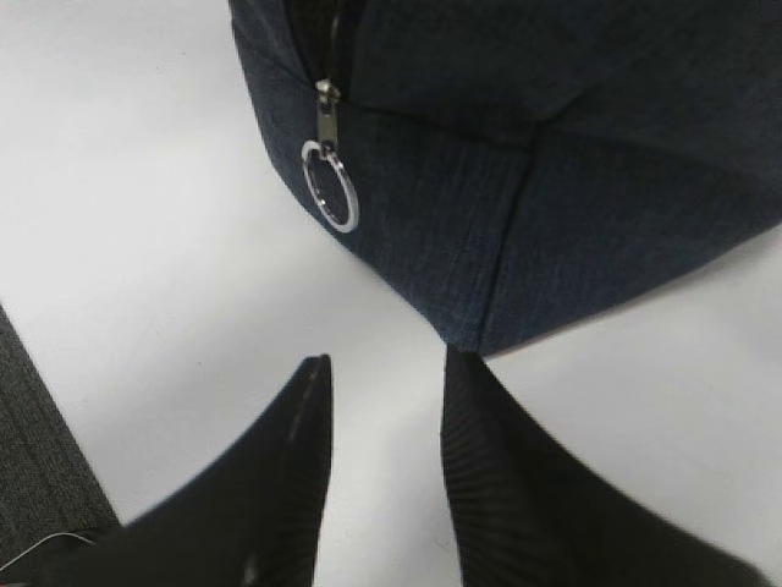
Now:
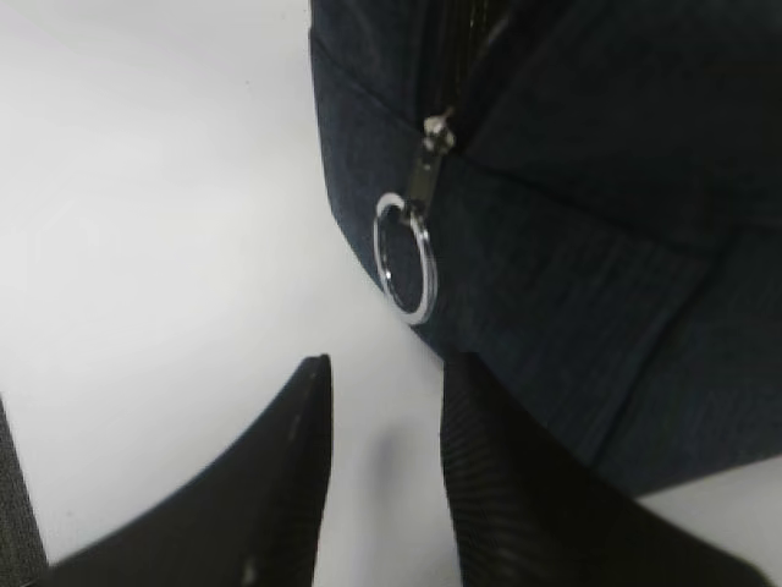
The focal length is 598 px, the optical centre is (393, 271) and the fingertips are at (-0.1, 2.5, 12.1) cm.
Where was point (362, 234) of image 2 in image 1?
[295, 174]
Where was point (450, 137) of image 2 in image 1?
[336, 92]
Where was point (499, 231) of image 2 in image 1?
[387, 152]
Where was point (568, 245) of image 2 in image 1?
[433, 154]
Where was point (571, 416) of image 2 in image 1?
[460, 281]
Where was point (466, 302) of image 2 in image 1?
[379, 207]
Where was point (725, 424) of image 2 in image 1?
[575, 278]
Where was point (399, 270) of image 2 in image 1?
[330, 196]
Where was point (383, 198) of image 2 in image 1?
[304, 146]
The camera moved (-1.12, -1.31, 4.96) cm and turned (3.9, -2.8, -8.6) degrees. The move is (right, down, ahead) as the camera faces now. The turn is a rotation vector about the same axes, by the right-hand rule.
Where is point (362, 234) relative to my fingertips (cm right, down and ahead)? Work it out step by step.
Match in image 1: (295, 174)
Lens distortion: small
With the camera's turn undone = (295, 174) rotated by (-3.9, 2.8, 8.6) degrees = (338, 205)
Parallax in y = 205 - 234 = -29 px
Pixels from centre = 205 - 271 = -66 px
Depth = (focal length * move down - pixels from centre * move ahead) / parallax = (598 * (-1.31) - (-66) * 4.96) / (-29) = (-783.38 - (-327.36)) / (-29) = -456.02 / (-29) = 15.7 cm
Right of the camera = (x - centre x) * depth / focal length = (362 - 393) * 15.7 / 598 = -0.8 cm
Down from the camera = (y - centre y) * depth / focal length = (234 - 271) * 15.7 / 598 = -1.0 cm
From the fingertips = (right, down, depth) - fingertips = (-0.8, -1.0, 15.7) - (-0.1, 2.5, 12.1) = (-0.7, -3.5, 3.6) cm
Between the fingers? no
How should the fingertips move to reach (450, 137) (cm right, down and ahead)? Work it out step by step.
Match in image 1: (336, 92)
Lens distortion: small
With the camera's turn undone = (336, 92) rotated by (-3.9, 2.8, 8.6) degrees = (390, 132)
Parallax in x = 390 - 450 = -60 px
Pixels from centre = 390 - 393 = -3 px
Depth = (focal length * move right - pixels from centre * move ahead) / parallax = (598 * (-1.12) - (-3) * 4.96) / (-60) = (-669.76 - (-14.88)) / (-60) = -654.88 / (-60) = 10.9 cm
Right of the camera = (x - centre x) * depth / focal length = (450 - 393) * 10.9 / 598 = 1.0 cm
Down from the camera = (y - centre y) * depth / focal length = (137 - 271) * 10.9 / 598 = -2.4 cm
From the fingertips = (right, down, depth) - fingertips = (1.0, -2.4, 10.9) - (-0.1, 2.5, 12.1) = (1.1, -4.9, -1.2) cm
Between the fingers? no
